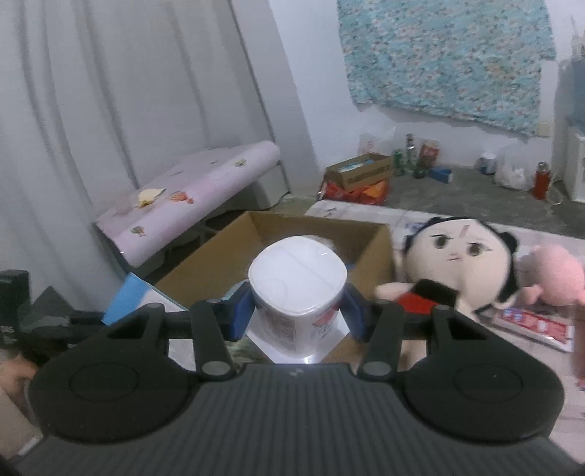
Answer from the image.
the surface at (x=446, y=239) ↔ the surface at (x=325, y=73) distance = 150.2 centimetres
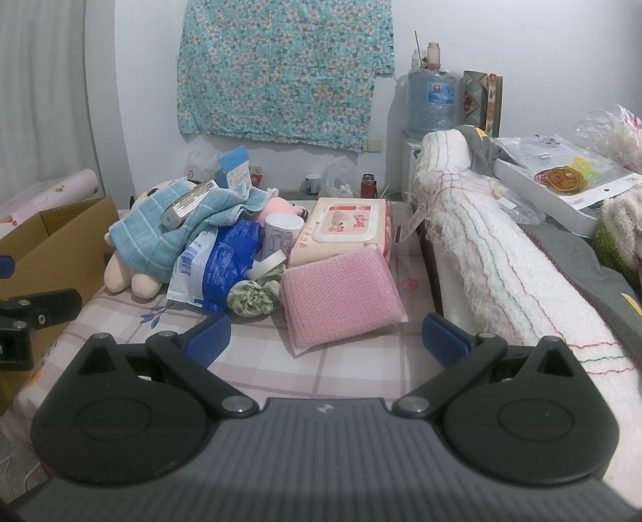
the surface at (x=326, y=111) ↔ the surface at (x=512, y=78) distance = 117.6 centimetres
